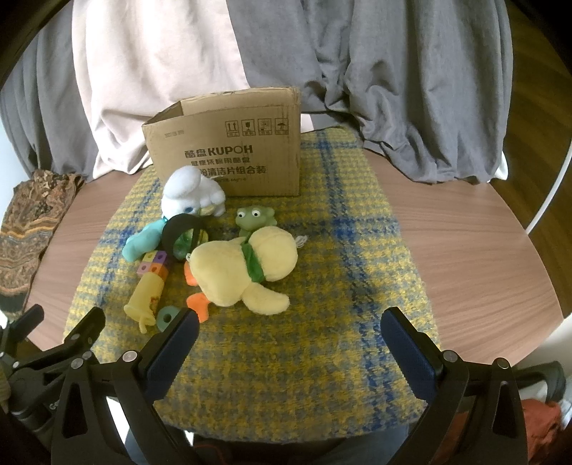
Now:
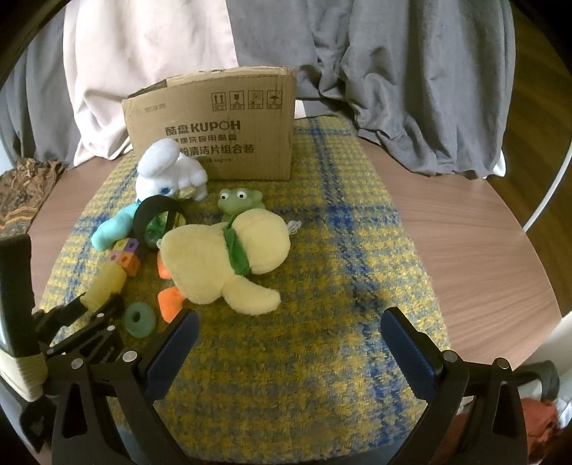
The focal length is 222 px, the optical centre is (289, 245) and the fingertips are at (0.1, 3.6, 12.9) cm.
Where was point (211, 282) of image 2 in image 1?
[233, 289]
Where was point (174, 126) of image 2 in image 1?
[192, 150]
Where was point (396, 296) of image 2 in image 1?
[391, 299]
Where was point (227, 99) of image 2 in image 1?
[239, 127]
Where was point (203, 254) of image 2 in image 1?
[226, 266]
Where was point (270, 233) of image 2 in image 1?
[281, 248]
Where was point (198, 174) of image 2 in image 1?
[218, 194]
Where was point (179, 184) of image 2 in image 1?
[201, 203]
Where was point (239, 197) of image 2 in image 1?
[254, 215]
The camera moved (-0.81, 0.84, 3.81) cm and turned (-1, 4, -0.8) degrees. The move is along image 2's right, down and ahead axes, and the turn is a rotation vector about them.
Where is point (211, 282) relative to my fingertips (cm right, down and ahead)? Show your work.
Same point in image 1: (233, 289)
Lens distortion: small
Corrected for the turn = (233, 289) rotated by (1, -4, 0.8) degrees = (216, 285)
Disparity in x = 216 − 211 = 5 px, too small to triangulate
Estimated depth ≈ 16.3 cm
Right of the camera ≈ -6.0 cm
Down from the camera ≈ 2.8 cm
From the fingertips = (right, down, depth) − fingertips = (-6.0, 2.8, 16.3) − (0.1, 3.6, 12.9) = (-6.1, -0.8, 3.4) cm
Between the fingers? no
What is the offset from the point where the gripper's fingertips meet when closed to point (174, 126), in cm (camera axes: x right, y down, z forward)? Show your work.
Same point in image 1: (192, 150)
Lens distortion: too large to triangulate
Estimated depth ≈ 22.5 cm
Right of the camera ≈ -14.7 cm
Down from the camera ≈ -15.3 cm
From the fingertips = (right, down, depth) − fingertips = (-14.7, -15.3, 22.5) − (0.1, 3.6, 12.9) = (-14.8, -18.9, 9.6) cm
Between the fingers? no
